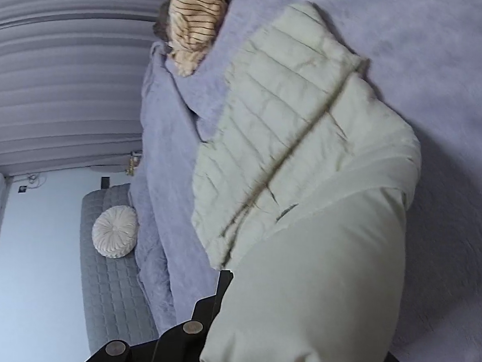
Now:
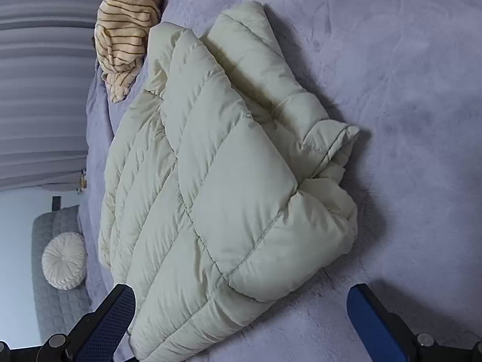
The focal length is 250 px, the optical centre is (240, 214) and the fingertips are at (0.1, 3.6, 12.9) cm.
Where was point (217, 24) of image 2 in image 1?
[286, 12]
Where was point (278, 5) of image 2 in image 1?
[321, 3]
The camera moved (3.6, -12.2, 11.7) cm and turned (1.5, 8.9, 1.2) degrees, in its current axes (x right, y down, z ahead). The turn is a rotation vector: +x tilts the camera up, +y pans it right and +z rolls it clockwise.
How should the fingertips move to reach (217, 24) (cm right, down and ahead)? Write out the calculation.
Match in image 1: (286, 12)
Lens distortion: too large to triangulate
Depth by eye ≈ 14.4 cm
Right of the camera ≈ -1.7 cm
Down from the camera ≈ -13.9 cm
Offset = (right, down, depth) - fingertips = (-1.7, -13.9, 14.4) - (0.1, 3.6, 12.9) = (-1.8, -17.5, 1.5) cm
Between the fingers? no
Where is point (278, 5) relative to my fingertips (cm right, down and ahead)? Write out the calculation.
Match in image 1: (321, 3)
Lens distortion: too large to triangulate
Depth by eye ≈ 12.9 cm
Right of the camera ≈ 2.6 cm
Down from the camera ≈ -14.7 cm
Offset = (right, down, depth) - fingertips = (2.6, -14.7, 12.9) - (0.1, 3.6, 12.9) = (2.5, -18.3, 0.0) cm
Between the fingers? no
